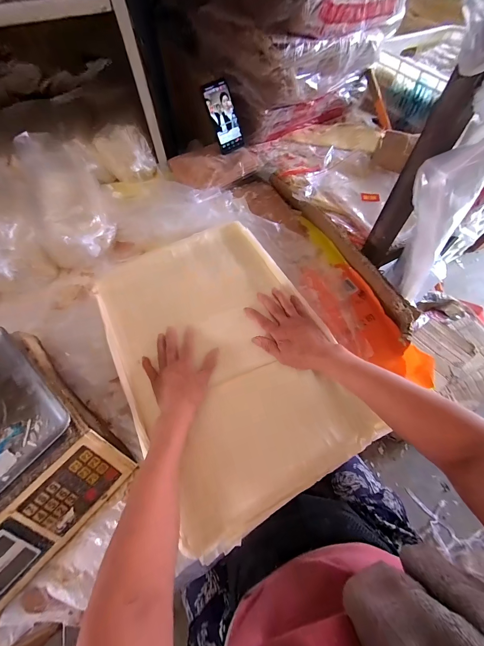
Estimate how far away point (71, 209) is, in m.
0.554
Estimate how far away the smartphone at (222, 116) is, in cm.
71.0
